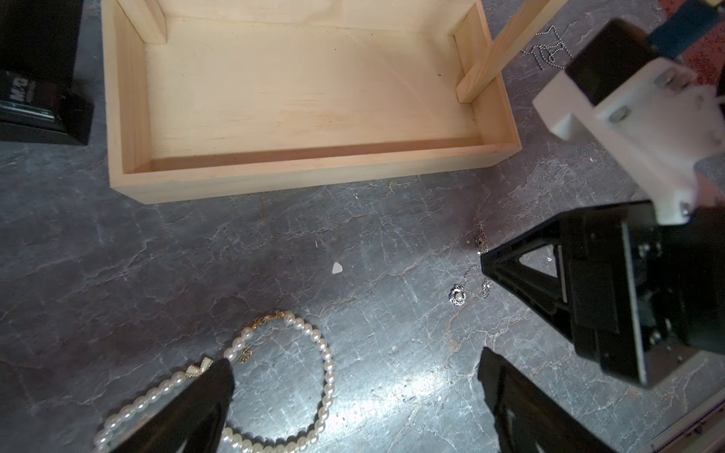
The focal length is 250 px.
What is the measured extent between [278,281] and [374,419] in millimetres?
121

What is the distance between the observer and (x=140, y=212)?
17.6cm

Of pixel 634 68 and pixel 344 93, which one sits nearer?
pixel 634 68

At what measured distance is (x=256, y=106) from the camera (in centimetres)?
20.7

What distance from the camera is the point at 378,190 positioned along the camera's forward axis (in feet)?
0.738

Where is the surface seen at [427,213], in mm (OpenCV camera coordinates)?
(62, -10, 233)

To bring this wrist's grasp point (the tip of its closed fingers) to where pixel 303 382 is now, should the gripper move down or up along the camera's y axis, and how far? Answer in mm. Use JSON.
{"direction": "down", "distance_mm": 56}

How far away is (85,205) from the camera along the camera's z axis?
0.554 ft

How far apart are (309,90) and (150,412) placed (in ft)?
0.803

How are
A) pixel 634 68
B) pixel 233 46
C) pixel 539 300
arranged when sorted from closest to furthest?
pixel 634 68 < pixel 539 300 < pixel 233 46

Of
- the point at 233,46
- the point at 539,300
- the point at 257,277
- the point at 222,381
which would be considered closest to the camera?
the point at 222,381

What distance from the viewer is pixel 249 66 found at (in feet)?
0.694

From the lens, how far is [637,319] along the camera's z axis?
98 mm

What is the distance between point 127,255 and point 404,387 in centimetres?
21.8

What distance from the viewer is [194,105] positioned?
0.639 feet

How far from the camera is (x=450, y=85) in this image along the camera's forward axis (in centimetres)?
26.4

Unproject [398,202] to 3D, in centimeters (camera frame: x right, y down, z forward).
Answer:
(3.5, -1.9, 22.8)

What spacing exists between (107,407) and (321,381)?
12.9 cm

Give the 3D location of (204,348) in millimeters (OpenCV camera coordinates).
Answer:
(-105, 78, 172)

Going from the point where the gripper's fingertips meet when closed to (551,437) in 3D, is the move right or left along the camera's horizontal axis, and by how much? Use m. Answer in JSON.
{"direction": "right", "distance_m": 0.048}

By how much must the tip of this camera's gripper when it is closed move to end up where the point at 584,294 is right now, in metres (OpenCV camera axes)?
(0.105, -0.020, 0.023)

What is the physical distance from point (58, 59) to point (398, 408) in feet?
1.080

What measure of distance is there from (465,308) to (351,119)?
0.615 ft

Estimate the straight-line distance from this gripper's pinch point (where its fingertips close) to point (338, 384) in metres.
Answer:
0.113

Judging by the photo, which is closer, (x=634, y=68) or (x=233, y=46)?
(x=634, y=68)

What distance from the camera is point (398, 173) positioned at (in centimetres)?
22.2

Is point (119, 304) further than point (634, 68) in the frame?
Yes
